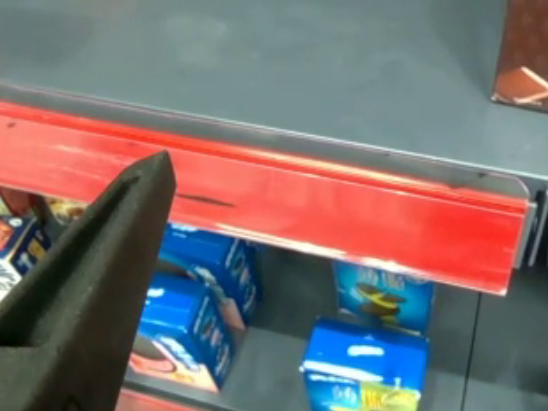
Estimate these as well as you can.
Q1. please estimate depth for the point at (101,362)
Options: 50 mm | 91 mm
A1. 91 mm

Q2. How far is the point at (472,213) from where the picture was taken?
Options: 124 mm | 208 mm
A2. 208 mm

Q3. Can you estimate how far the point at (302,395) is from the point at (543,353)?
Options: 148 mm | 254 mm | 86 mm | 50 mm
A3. 254 mm

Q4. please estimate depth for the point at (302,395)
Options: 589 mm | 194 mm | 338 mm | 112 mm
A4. 589 mm

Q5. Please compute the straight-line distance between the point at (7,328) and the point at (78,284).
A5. 11 mm

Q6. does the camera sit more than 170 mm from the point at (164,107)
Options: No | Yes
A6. Yes

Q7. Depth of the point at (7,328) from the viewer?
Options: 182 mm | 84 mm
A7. 84 mm

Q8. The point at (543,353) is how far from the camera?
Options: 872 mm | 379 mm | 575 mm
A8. 575 mm

